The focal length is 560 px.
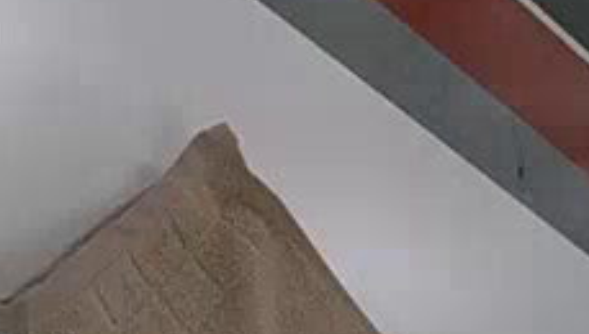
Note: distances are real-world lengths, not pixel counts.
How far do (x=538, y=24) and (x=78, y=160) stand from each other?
3.046m

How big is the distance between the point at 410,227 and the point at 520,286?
11.6cm

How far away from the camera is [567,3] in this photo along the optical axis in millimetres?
3238

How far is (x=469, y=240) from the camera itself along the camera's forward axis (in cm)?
43.8

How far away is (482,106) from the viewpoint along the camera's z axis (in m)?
2.316

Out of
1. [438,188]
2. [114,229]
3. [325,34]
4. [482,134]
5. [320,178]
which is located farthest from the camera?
[482,134]

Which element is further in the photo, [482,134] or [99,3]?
[482,134]

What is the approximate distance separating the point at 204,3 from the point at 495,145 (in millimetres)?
2034

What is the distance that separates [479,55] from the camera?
8.090 feet

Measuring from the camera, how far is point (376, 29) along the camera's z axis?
6.929 ft

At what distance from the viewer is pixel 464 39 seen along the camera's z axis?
8.024 ft

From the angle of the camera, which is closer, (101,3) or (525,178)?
(101,3)

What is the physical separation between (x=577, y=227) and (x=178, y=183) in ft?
7.772

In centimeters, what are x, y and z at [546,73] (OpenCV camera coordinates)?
(113.6, -42.7, 274.5)

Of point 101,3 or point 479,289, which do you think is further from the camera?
point 479,289

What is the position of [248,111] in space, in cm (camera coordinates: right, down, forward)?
(-3.1, -3.5, 35.9)

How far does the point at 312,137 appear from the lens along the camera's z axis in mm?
384

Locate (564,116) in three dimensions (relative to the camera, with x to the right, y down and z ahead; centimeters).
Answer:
(118.2, -22.0, 266.9)

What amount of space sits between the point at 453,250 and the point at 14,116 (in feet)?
1.023

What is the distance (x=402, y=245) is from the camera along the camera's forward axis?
0.393 meters

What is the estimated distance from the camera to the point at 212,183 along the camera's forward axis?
0.280 metres

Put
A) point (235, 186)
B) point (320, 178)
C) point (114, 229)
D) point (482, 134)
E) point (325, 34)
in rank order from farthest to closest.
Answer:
point (482, 134), point (325, 34), point (320, 178), point (235, 186), point (114, 229)

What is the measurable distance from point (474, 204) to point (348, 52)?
1537 mm
